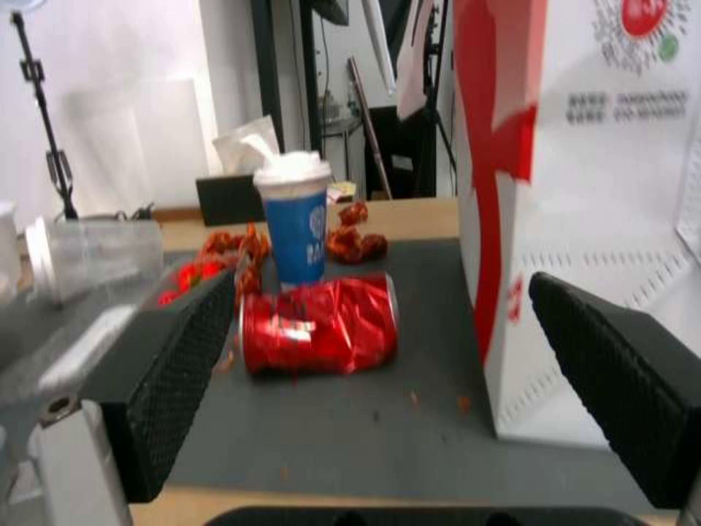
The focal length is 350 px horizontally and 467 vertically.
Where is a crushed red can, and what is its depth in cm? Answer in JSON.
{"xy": [336, 326], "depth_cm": 30.7}
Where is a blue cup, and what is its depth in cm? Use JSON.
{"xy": [293, 183], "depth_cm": 38.5}
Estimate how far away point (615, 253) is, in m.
0.200
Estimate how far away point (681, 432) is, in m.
0.068
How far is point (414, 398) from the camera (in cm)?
28.4
